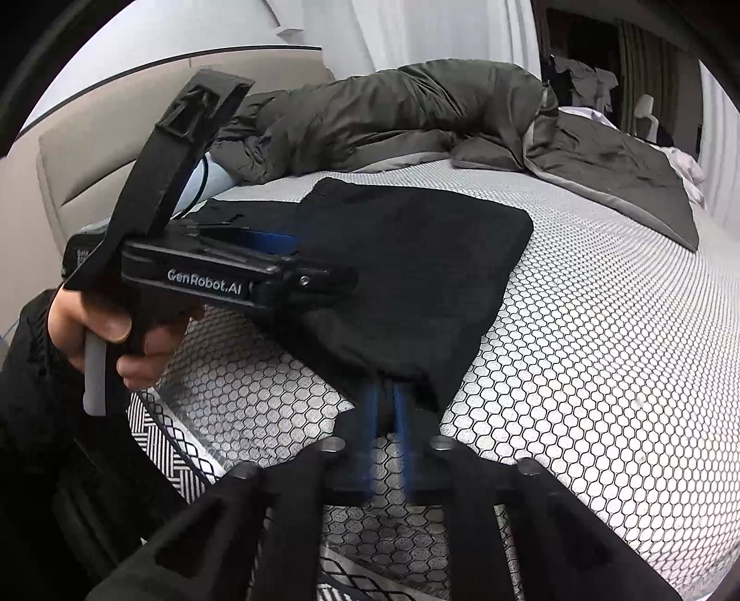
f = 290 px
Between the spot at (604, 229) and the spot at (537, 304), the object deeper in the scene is the spot at (604, 229).
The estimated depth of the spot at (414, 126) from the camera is 73 centimetres.
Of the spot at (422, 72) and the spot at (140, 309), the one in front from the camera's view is the spot at (140, 309).
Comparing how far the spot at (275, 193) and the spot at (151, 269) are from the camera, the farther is the spot at (275, 193).
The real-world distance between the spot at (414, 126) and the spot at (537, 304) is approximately 75 centimetres.
